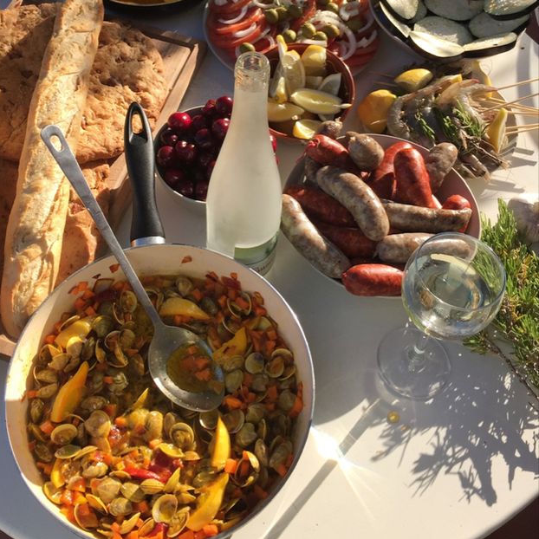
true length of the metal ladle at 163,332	0.35m.
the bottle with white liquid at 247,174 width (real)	0.08m.
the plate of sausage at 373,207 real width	0.23m.
